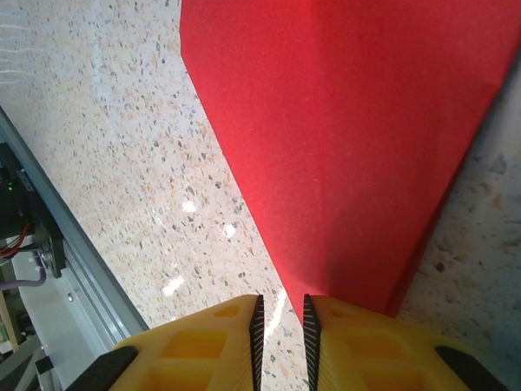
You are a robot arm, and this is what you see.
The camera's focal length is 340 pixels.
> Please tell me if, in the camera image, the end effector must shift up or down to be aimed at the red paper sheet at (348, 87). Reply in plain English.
It has to go up to point at the red paper sheet.
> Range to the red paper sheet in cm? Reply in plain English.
7.7 cm, roughly.
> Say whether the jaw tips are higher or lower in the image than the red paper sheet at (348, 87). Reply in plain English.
In the image, the jaw tips appear lower than the red paper sheet at (348, 87).
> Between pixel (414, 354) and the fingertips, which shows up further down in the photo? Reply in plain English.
In the photo, pixel (414, 354) appears further down.
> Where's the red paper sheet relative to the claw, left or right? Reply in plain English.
Easy: right.
